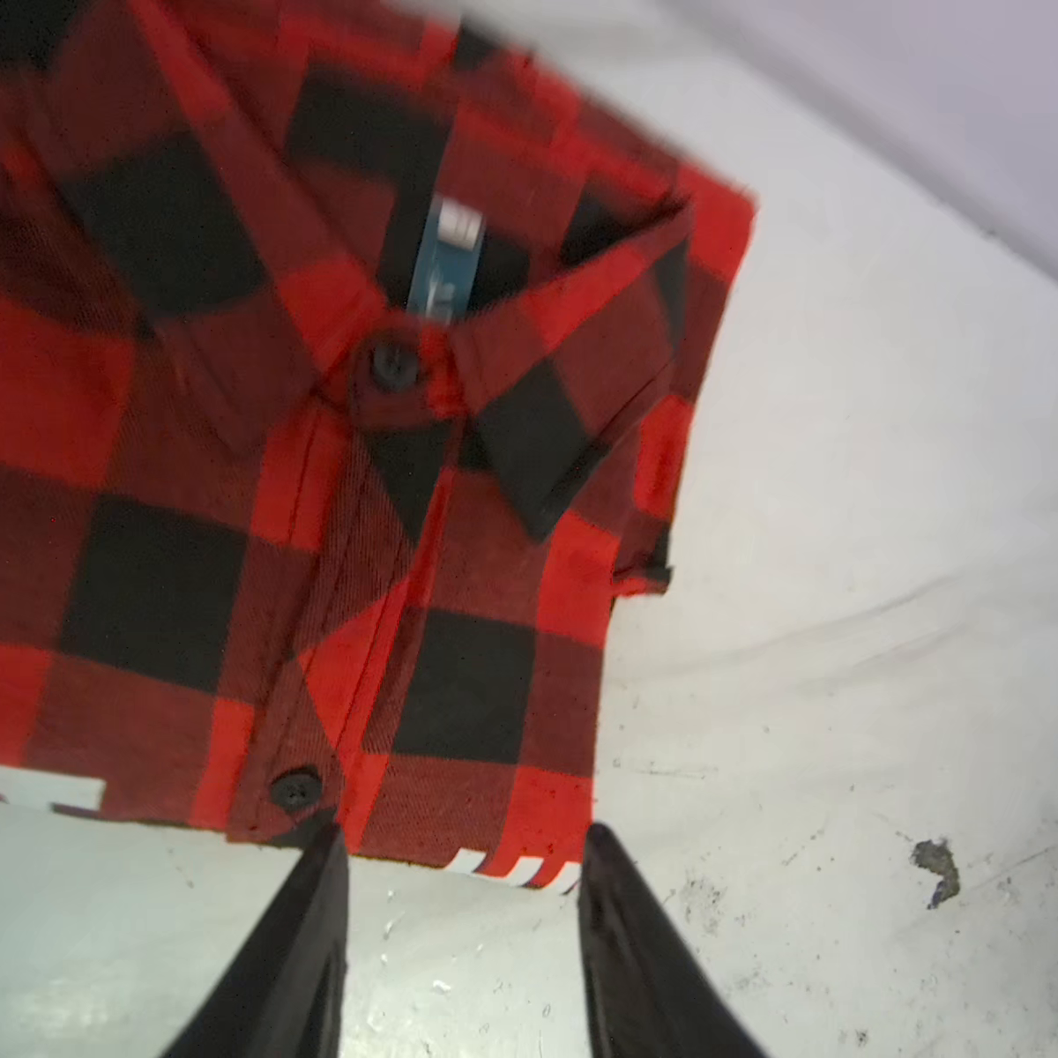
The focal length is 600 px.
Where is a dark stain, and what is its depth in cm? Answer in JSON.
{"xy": [929, 857], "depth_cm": 25.9}
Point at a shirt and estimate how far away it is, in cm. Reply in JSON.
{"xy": [242, 534], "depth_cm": 14.1}
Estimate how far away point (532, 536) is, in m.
0.17
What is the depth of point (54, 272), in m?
0.13
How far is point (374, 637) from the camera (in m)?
0.15
